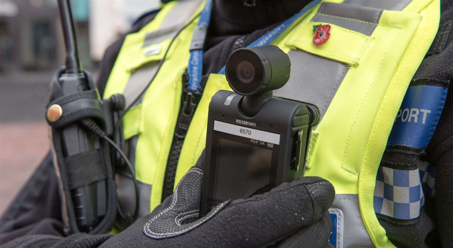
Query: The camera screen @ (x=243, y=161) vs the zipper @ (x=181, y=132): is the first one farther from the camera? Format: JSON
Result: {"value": false}
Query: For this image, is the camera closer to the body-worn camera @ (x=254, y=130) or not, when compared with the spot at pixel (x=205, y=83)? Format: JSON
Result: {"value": true}
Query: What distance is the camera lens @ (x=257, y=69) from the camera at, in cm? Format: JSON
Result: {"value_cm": 38.6}
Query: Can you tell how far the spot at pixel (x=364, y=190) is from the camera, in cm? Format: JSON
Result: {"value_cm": 42.7}
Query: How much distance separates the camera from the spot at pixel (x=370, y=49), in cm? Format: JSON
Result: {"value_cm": 45.9}
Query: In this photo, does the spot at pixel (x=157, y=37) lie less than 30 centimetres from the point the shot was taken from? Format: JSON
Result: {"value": false}
